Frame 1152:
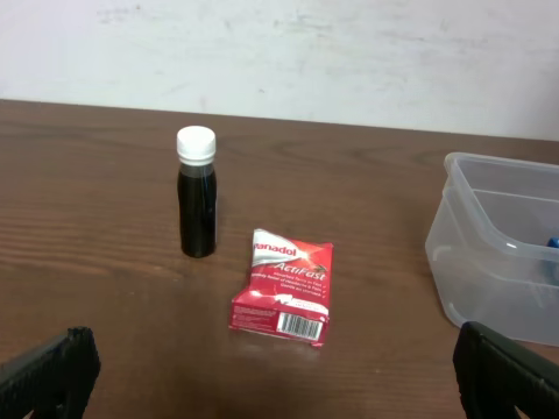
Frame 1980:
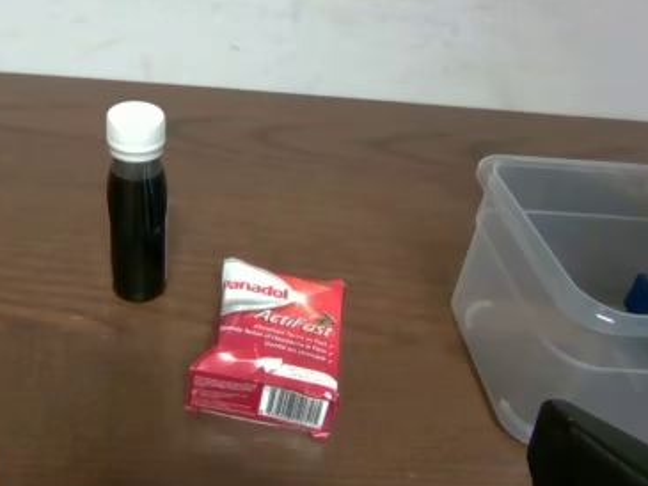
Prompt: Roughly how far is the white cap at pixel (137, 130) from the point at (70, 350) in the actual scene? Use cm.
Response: Roughly 12.3cm.

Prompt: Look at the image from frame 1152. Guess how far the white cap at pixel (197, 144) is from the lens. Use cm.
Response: Roughly 28.5cm.

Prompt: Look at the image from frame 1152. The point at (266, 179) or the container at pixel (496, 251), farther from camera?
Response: The point at (266, 179).

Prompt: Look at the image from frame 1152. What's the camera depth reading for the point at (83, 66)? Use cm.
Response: Roughly 51.1cm.

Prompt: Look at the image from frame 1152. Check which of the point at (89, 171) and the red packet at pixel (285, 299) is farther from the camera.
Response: The point at (89, 171).

